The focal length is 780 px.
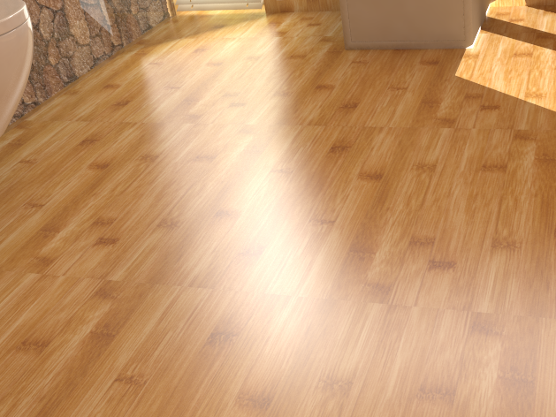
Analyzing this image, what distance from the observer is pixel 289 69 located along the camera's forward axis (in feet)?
9.38

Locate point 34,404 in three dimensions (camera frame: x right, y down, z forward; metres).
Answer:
(-0.45, 0.36, 1.49)

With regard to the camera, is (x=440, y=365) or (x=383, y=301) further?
(x=383, y=301)

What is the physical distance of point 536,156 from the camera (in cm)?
201

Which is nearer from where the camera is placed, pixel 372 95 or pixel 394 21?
pixel 372 95

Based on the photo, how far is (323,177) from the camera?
2.09 m

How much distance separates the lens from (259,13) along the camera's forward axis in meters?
3.54

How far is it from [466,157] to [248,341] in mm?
862

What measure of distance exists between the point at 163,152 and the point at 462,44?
1.16m

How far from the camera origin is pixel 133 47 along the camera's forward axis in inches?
132

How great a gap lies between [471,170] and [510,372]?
2.49 ft

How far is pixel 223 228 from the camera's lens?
194cm

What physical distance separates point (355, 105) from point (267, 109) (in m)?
0.29

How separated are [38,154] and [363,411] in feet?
5.13

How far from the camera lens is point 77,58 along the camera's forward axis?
3.04 meters

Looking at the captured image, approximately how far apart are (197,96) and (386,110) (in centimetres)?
71

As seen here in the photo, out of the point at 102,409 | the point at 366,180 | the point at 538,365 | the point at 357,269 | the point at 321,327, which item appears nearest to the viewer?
the point at 538,365

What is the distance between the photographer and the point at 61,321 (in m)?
1.71

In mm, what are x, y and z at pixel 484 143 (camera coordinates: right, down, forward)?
(570, -179, 2123)

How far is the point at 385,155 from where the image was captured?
2.15 meters

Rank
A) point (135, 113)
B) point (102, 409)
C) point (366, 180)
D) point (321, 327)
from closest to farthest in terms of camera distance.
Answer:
1. point (102, 409)
2. point (321, 327)
3. point (366, 180)
4. point (135, 113)

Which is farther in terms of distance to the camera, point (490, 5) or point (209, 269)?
point (490, 5)

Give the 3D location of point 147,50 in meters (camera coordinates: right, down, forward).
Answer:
(-0.54, -0.65, 3.29)
